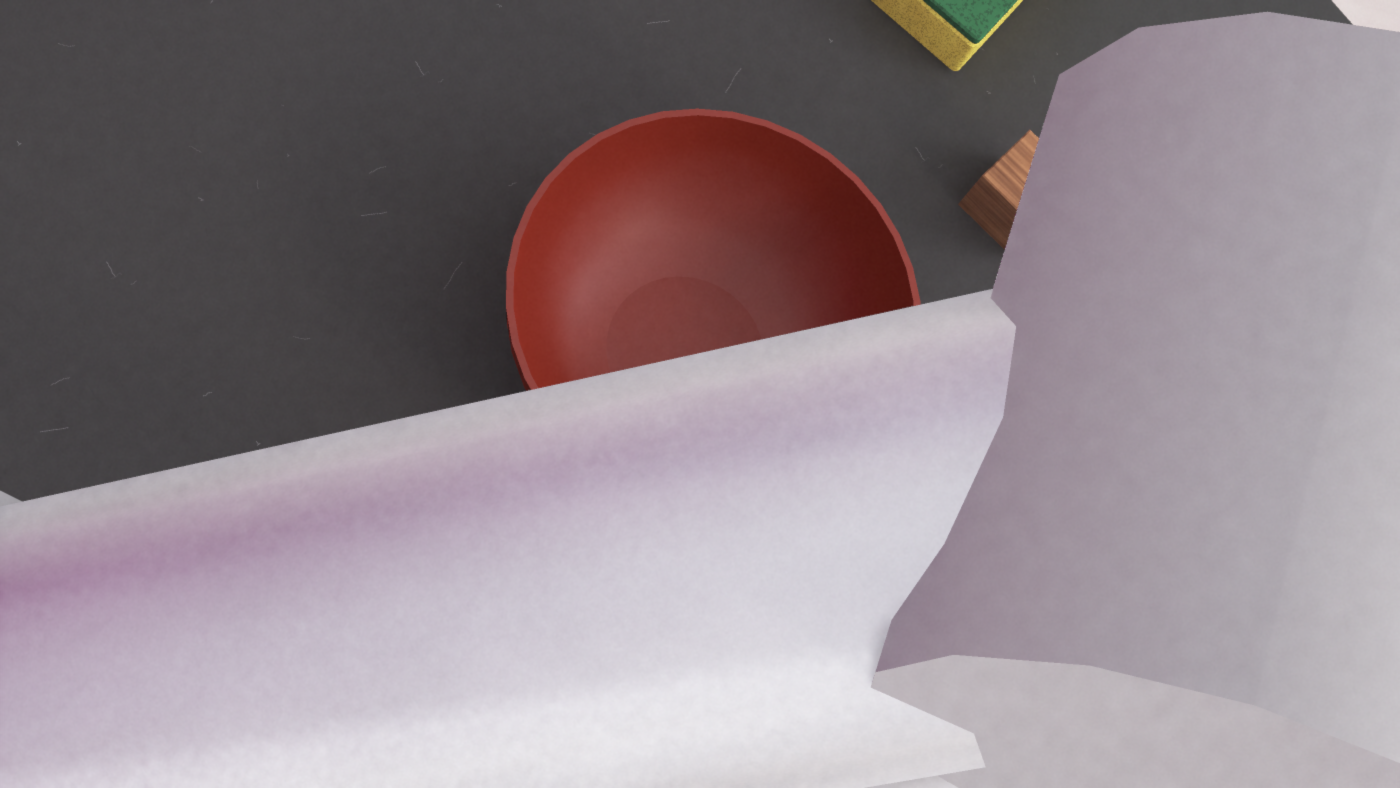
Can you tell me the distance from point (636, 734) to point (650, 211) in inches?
24.81

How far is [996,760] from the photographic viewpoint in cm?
41.2

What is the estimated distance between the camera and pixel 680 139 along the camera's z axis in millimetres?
1003

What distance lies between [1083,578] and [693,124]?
65.4 centimetres

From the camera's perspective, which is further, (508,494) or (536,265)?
(536,265)

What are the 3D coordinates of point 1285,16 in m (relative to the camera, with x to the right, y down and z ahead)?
(0.097, -0.063, 0.393)

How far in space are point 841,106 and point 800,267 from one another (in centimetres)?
9.3

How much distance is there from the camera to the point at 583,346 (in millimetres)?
1008

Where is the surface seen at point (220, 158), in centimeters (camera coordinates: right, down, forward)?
(-20.3, -10.0, 100.5)

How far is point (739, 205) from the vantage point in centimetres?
102.8

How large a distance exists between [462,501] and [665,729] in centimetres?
5.3

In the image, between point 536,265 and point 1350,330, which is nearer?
point 1350,330

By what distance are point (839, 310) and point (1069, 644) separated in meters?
0.672

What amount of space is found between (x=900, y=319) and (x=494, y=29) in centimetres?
66.4

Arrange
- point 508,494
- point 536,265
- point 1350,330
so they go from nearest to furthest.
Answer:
point 1350,330
point 508,494
point 536,265

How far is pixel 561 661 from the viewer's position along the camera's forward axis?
1.329 ft

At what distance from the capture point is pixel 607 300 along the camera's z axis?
40.10 inches

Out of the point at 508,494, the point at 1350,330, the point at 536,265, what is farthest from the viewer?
the point at 536,265

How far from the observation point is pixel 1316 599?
351 millimetres

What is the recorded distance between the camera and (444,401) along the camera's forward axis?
994 millimetres

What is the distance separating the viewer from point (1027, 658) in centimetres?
35.8

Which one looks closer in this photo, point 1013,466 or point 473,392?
point 1013,466

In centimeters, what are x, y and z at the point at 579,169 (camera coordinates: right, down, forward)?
(-5.0, -9.3, 98.4)
